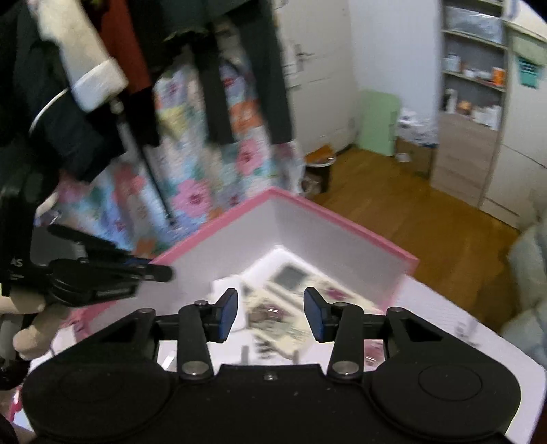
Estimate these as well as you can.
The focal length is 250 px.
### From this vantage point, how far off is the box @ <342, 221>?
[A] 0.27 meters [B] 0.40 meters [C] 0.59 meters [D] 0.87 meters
A

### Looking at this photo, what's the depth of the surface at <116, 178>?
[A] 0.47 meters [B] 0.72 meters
B

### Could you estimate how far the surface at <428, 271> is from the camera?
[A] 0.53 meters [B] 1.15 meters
B

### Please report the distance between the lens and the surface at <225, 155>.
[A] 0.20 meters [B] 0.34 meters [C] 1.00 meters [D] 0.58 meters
C

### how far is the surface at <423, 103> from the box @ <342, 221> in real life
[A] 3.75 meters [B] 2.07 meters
B

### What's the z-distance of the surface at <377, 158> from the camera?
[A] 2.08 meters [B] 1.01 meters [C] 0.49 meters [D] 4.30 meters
A

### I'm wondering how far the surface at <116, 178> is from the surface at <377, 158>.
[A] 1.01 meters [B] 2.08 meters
B

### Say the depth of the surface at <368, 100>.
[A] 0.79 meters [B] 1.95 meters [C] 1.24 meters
B

